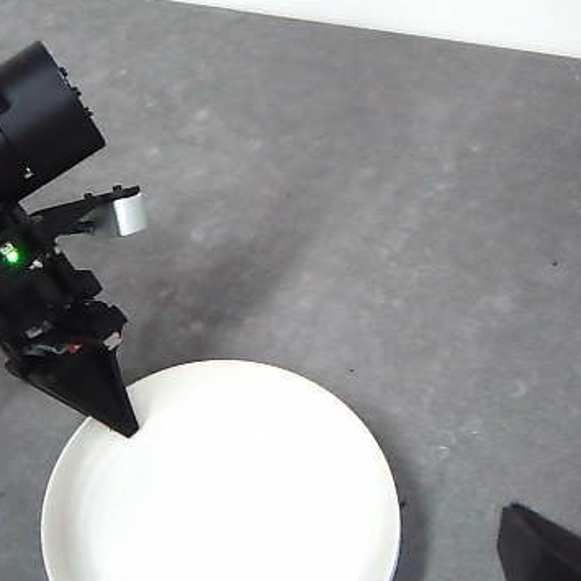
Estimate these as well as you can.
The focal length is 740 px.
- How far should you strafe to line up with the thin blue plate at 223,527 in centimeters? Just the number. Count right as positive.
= -0.3
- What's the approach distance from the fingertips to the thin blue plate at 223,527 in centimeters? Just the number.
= 27.9
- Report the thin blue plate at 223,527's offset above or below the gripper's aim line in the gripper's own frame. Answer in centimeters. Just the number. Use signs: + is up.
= -19.2
